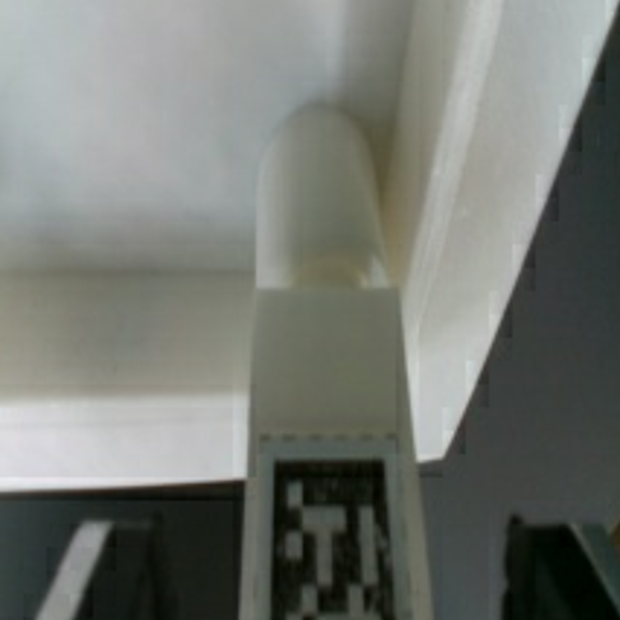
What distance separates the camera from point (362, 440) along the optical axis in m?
0.079

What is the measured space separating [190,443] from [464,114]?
0.295 feet

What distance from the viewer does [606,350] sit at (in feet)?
0.596

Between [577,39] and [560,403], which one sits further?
[560,403]

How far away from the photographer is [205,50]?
0.107 meters

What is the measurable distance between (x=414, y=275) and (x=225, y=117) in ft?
0.169

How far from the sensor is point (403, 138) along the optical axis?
11.2cm

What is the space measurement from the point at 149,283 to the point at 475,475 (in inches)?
6.34

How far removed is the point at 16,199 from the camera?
4.80 inches

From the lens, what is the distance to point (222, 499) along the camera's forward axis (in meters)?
0.213

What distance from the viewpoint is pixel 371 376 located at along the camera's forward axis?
0.292ft

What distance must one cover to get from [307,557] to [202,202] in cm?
7.7

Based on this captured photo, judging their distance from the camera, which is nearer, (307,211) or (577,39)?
(577,39)

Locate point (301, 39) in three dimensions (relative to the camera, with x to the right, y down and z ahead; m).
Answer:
(-0.002, -0.036, 0.107)

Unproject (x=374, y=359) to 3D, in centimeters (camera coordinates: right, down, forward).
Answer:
(1.3, 0.5, 9.0)

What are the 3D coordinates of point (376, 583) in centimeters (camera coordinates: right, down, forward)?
(1.0, 2.2, 6.6)

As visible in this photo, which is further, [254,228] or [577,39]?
[254,228]

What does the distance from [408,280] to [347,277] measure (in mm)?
17

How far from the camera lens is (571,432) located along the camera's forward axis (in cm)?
20.9

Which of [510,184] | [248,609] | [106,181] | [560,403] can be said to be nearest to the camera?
[248,609]

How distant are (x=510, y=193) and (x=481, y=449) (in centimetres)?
12.8

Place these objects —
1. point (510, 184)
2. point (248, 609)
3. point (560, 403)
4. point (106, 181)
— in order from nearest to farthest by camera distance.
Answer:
1. point (248, 609)
2. point (510, 184)
3. point (106, 181)
4. point (560, 403)

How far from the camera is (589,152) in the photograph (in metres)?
0.134
